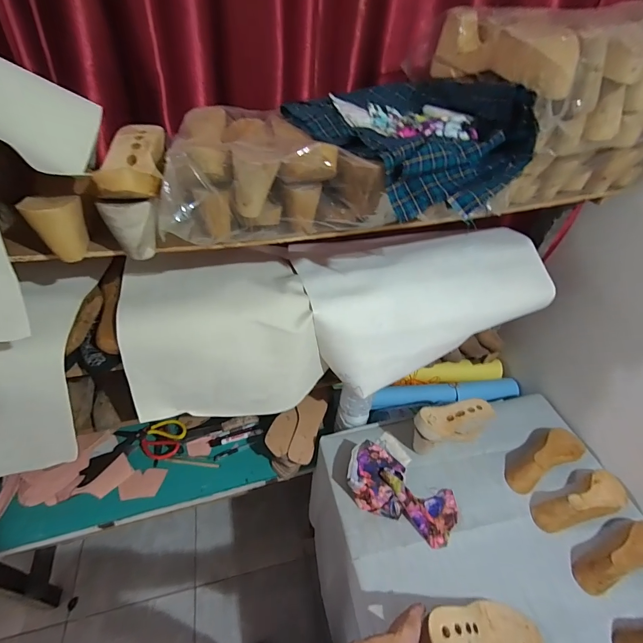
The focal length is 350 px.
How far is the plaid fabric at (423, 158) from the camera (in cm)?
53.7
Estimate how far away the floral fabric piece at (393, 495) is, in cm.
77.0
